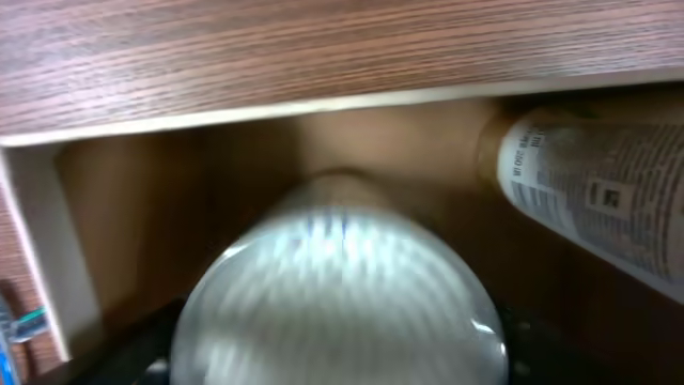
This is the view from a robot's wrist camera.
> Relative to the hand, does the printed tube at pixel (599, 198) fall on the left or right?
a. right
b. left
a
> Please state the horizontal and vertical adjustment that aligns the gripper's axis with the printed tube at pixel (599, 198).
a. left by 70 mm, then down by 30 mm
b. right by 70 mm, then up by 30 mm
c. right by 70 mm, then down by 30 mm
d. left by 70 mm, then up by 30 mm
b
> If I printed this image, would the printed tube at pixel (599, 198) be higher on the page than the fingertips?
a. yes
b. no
a
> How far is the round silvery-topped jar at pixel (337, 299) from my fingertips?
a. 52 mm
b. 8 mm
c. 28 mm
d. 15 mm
c
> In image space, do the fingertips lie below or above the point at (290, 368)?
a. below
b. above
b
